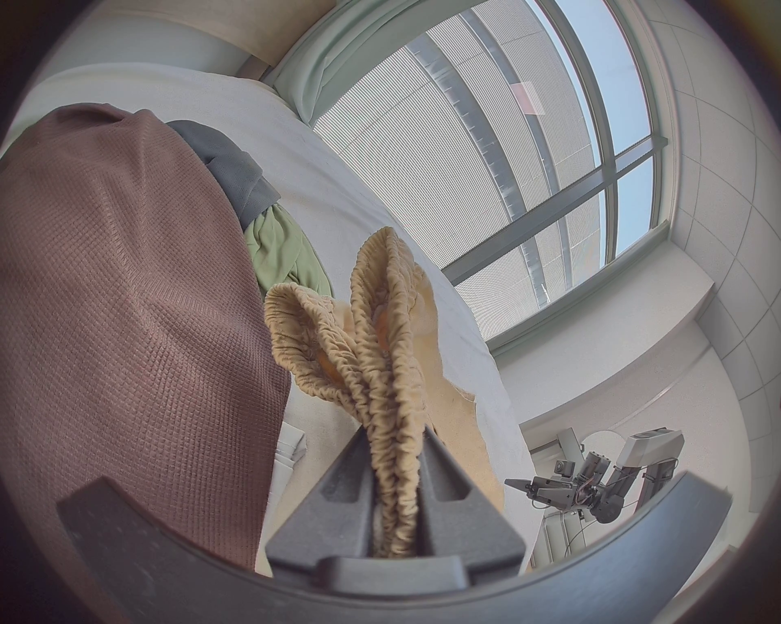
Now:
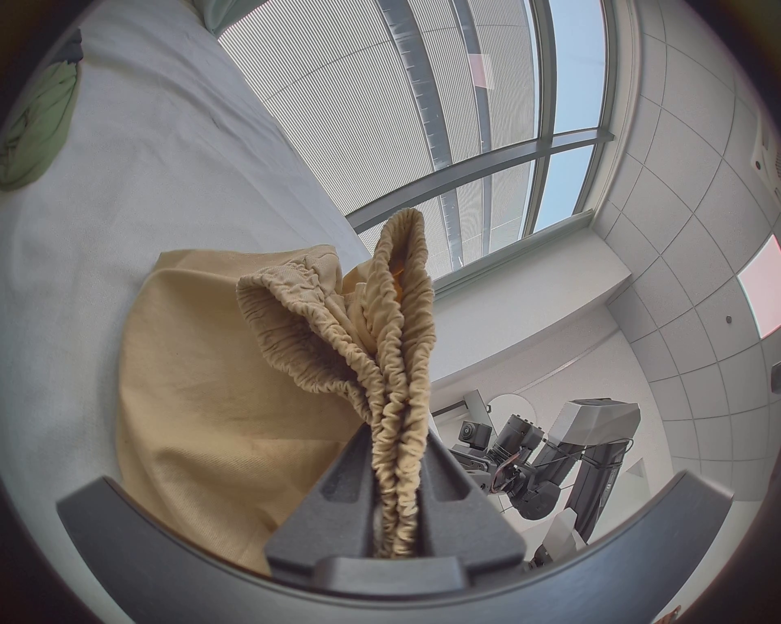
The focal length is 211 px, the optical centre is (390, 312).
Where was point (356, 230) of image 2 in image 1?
[453, 283]
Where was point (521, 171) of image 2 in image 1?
[591, 199]
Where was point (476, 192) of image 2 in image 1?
[556, 231]
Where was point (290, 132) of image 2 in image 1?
[390, 207]
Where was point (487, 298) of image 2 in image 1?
[578, 332]
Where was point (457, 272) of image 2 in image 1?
[546, 310]
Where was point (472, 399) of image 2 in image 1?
[565, 437]
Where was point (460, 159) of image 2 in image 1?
[536, 203]
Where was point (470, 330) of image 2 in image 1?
[563, 366]
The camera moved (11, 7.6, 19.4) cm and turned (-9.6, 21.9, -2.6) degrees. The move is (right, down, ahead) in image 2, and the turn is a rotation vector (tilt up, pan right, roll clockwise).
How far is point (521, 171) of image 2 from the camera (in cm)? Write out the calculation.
In image 1: (591, 199)
Lens distortion: too large to triangulate
Depth ≈ 132.3 cm
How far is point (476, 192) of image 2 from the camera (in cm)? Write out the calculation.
In image 1: (556, 231)
Lens distortion: too large to triangulate
Depth ≈ 138.7 cm
